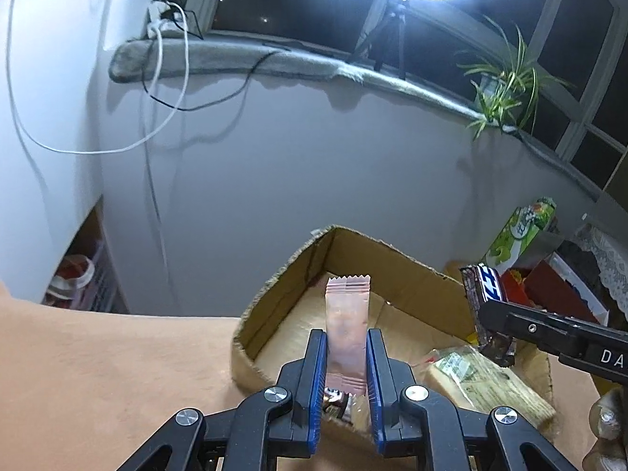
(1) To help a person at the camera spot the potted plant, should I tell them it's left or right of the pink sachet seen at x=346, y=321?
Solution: right
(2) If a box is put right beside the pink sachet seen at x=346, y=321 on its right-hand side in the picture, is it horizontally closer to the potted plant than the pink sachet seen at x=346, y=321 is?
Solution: yes
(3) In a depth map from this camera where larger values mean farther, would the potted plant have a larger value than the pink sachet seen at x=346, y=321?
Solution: yes
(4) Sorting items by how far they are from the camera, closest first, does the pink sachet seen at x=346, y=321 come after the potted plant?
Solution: no
